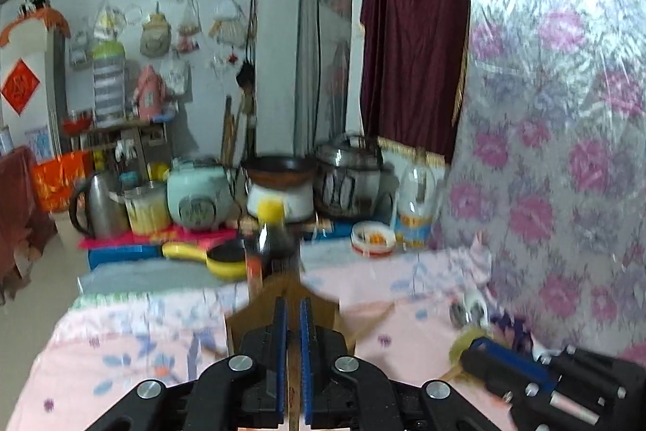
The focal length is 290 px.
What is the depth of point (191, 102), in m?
2.075
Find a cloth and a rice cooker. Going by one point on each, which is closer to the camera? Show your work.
Cloth: pixel (415, 6), depth ~ 68.9 cm
Rice cooker: pixel (200, 201), depth ~ 85.2 cm
Depths: 68.9 < 85.2
Closer: cloth
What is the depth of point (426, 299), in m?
0.585
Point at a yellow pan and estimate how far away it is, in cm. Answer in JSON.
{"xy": [224, 259], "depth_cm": 70.0}
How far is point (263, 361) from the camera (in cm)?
8.4
